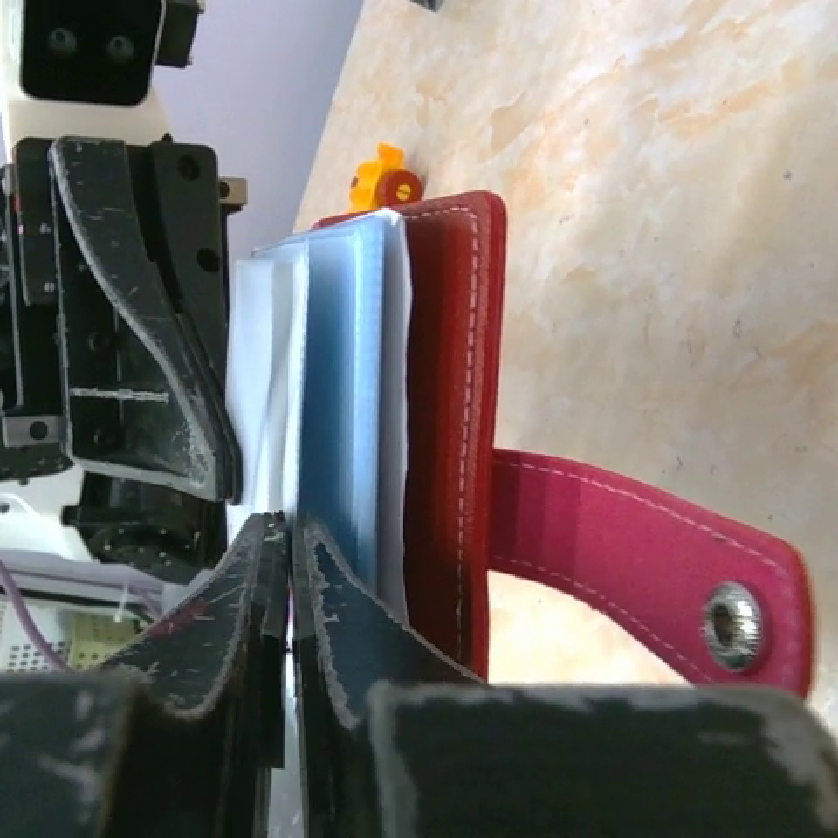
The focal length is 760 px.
**Question:** how far the red cover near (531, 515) from gripper fingers
**Answer:** 47 millimeters.

